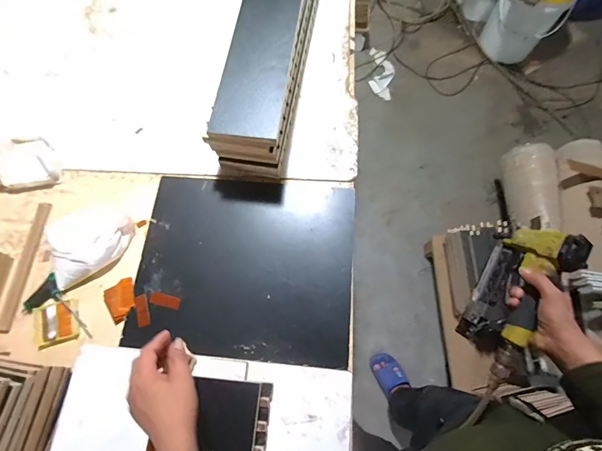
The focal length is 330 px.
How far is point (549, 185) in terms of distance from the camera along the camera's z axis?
118.2cm

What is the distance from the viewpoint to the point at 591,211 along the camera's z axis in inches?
41.53

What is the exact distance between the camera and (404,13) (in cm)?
172.6

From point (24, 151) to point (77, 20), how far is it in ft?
1.231

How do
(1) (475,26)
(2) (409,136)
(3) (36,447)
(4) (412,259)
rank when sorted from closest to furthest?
1. (3) (36,447)
2. (4) (412,259)
3. (2) (409,136)
4. (1) (475,26)

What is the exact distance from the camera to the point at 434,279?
1.316m

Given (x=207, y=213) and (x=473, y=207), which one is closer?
(x=207, y=213)

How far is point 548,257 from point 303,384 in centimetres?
39.8

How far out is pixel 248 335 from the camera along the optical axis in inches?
21.49

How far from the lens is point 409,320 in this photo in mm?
1327

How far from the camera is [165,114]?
26.59 inches

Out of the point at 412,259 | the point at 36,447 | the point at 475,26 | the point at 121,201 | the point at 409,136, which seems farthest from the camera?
the point at 475,26

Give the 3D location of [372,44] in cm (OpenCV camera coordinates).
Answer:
(38.2, -97.1, 176.8)

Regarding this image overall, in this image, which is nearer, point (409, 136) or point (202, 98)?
point (202, 98)

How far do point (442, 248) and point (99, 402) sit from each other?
1.150m

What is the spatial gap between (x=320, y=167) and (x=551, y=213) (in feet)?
3.253

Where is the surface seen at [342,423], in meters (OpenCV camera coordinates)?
(0.061, 0.291, 0.483)

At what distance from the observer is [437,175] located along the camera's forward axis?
4.941ft

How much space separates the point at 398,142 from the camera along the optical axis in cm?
155.9

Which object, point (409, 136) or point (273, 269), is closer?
point (273, 269)

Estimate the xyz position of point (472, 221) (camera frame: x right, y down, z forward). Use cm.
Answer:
(73.1, -1.5, 141.0)

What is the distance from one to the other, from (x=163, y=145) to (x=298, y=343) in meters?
0.466

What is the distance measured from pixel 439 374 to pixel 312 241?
0.975 meters
